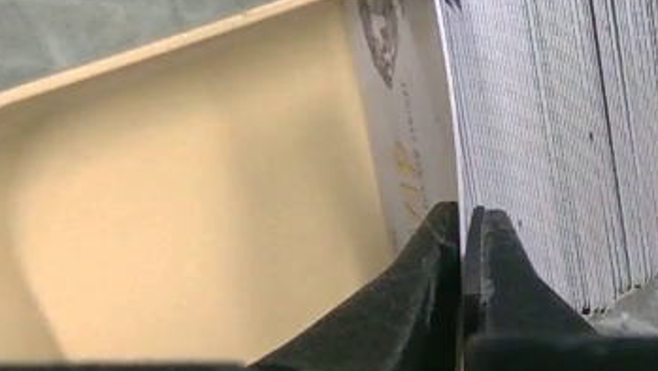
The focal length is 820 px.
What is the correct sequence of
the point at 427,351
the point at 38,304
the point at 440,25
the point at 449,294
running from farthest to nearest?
the point at 38,304
the point at 440,25
the point at 449,294
the point at 427,351

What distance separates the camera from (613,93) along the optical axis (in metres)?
0.180

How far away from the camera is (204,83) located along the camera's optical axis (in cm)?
21.0

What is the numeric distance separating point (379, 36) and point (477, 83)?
35mm

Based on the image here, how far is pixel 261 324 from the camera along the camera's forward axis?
227mm

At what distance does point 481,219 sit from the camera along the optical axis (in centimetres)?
13.2

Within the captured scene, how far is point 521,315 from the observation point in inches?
3.53

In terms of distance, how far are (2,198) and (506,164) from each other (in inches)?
4.52

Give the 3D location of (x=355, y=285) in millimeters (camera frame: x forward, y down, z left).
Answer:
(231, 27, -8)

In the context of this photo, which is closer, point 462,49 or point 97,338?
point 462,49

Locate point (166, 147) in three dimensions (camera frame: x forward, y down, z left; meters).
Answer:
(0.213, -0.010, 0.038)

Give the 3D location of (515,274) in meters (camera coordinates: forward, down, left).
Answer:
(0.104, 0.011, -0.024)

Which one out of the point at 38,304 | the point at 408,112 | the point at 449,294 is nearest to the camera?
the point at 449,294

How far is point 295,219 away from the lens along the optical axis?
22.4 cm

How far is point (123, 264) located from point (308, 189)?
0.157ft

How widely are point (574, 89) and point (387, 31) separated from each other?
0.046 m

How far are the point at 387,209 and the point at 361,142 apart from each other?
20mm

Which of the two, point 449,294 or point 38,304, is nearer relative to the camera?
point 449,294

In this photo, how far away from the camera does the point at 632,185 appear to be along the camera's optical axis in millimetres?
185

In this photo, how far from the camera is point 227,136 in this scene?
21.5 centimetres

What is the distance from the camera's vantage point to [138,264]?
216 millimetres

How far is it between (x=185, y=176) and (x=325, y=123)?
0.037 metres

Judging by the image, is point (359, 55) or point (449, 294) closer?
point (449, 294)
